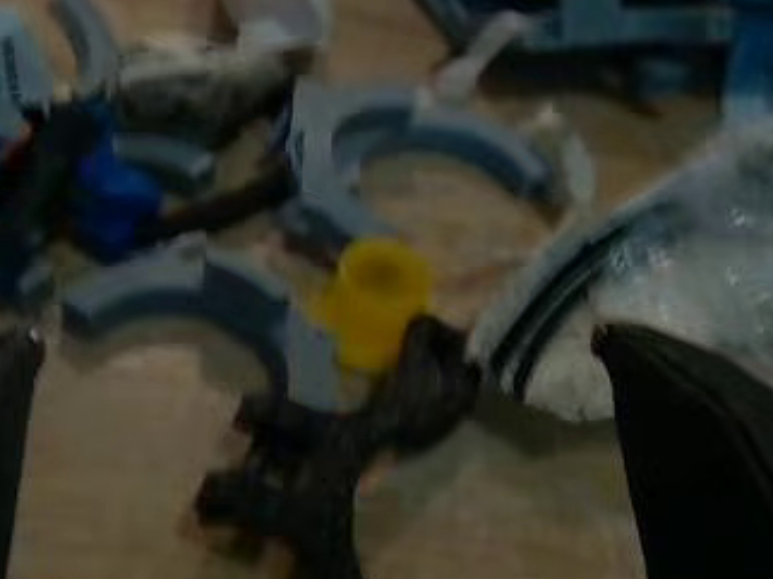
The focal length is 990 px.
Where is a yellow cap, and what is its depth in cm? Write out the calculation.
Pixel: (370, 296)
Endpoints: (331, 274), (405, 328)
Size in pixels = √((405 - 331)² + (328 - 274)²) = 92 px
Physical size ≈ 2.0 cm
Distance from the camera = focal length · physical size / size in pixels = 990 · 2.0 / 92 = 21.5 cm
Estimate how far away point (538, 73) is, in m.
0.319
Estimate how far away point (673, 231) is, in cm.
23.5
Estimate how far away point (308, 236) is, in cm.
24.4
